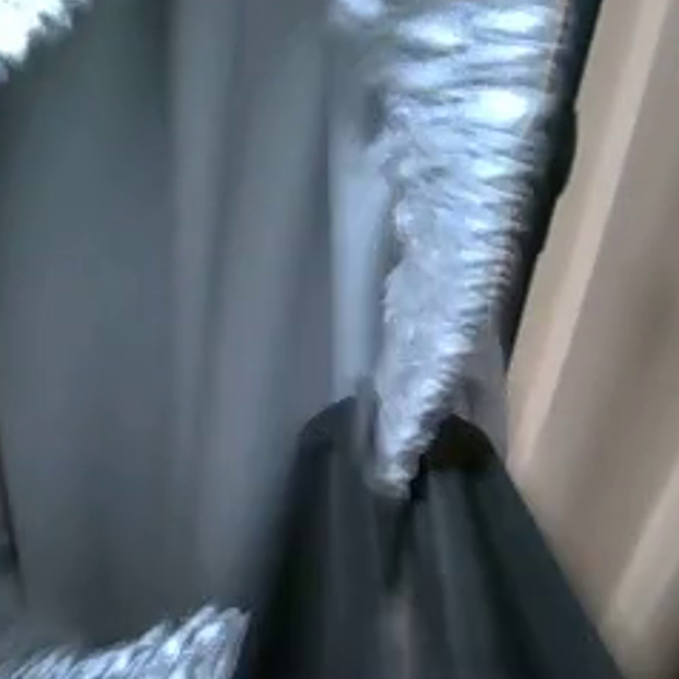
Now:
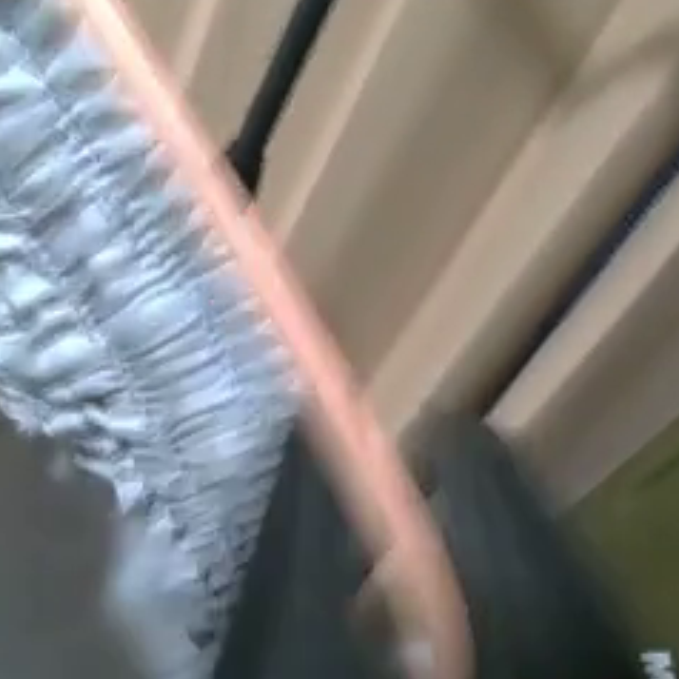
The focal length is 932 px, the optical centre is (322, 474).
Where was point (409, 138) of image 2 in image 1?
out of view
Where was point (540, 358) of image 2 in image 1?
out of view
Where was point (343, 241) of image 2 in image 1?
[668, 202]
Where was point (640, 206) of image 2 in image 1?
out of view
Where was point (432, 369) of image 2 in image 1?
out of view
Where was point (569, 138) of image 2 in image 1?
out of view
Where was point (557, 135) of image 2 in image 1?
out of view
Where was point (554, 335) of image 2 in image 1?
out of view
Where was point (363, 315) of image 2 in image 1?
out of view
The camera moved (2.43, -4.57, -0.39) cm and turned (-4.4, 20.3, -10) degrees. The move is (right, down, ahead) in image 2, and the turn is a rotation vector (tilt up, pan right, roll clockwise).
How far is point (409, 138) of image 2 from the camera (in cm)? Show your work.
Match in image 1: out of view, so can't triangulate
Depth ≈ 61.9 cm
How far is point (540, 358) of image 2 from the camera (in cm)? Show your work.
Match in image 1: out of view, so can't triangulate
Depth ≈ 60.2 cm
